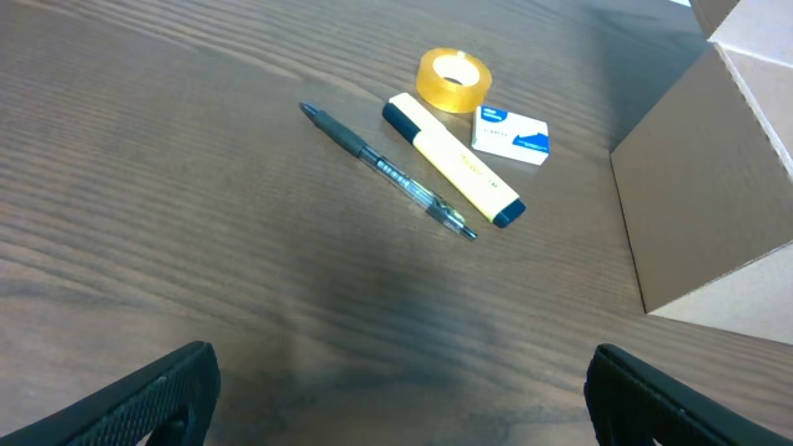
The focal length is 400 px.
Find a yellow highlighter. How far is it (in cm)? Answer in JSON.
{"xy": [464, 169], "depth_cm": 25.5}
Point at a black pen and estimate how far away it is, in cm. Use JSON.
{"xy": [348, 140], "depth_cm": 25.5}
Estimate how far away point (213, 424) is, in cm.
16.6
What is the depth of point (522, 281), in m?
0.234
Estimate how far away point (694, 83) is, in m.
0.237
